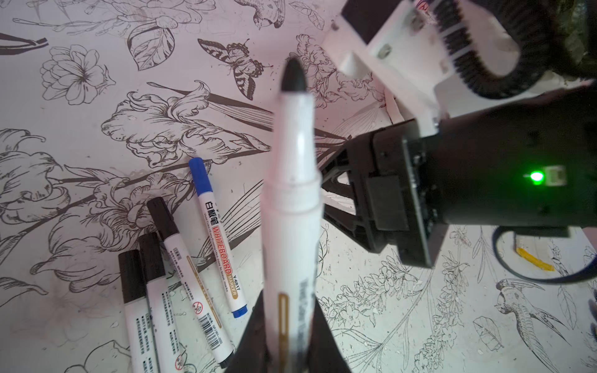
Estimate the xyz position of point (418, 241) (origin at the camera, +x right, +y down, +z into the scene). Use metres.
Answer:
(0.062, 0.026, 0.099)

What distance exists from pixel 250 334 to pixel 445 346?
28.8 centimetres

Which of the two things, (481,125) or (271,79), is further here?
(271,79)

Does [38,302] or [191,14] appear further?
[191,14]

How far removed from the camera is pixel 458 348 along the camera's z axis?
239mm

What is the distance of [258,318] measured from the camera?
0.213 feet

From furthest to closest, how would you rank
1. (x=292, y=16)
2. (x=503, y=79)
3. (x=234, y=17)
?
(x=292, y=16), (x=234, y=17), (x=503, y=79)

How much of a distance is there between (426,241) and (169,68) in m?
0.28

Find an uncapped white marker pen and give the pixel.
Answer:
(292,193)

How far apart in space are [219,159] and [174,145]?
4.5 cm

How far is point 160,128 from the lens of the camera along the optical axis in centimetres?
21.1

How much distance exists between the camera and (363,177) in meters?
0.11

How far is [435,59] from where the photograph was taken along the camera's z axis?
0.376 feet

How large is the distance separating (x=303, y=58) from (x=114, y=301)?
33.6cm

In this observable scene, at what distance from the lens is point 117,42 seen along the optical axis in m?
0.23

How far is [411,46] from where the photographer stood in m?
0.12

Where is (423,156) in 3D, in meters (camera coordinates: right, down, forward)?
(0.071, -0.013, 0.109)

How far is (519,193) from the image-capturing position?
86 mm
